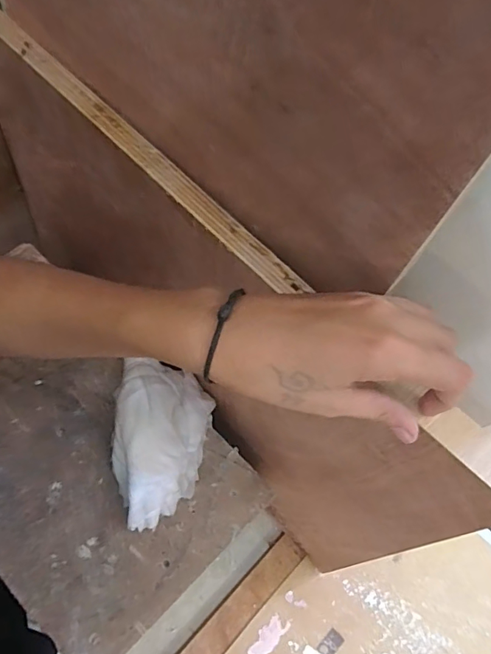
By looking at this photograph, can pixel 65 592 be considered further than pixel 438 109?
Yes

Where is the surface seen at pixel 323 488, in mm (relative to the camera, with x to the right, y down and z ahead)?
(70, 153, 424)

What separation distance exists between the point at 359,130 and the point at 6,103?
376 mm

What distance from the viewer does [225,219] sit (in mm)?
326

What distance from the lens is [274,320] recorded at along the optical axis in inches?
9.25

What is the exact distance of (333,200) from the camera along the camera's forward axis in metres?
0.27

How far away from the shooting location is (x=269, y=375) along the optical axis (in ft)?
0.75

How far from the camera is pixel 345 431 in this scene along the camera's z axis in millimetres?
337

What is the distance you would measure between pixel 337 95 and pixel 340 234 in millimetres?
73

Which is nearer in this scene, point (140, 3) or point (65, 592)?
point (140, 3)

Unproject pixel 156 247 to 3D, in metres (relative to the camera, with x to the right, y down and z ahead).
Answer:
(-0.074, -0.059, 0.400)

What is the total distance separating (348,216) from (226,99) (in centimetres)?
9.6

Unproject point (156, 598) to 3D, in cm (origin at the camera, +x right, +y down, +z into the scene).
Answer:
(-8.1, 24.9, 40.4)

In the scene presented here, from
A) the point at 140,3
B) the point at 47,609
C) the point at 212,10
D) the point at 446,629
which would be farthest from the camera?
the point at 446,629

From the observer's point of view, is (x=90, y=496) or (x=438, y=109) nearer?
(x=438, y=109)

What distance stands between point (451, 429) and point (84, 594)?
34.4cm

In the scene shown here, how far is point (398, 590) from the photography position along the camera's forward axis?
558 millimetres

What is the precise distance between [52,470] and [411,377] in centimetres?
36.5

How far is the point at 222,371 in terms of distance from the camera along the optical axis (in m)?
0.23

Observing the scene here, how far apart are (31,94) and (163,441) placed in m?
0.31

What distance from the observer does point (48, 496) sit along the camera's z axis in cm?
43.4

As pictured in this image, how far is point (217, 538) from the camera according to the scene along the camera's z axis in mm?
430

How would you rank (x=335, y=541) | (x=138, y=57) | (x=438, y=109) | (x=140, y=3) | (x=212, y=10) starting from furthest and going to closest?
(x=335, y=541)
(x=138, y=57)
(x=140, y=3)
(x=212, y=10)
(x=438, y=109)
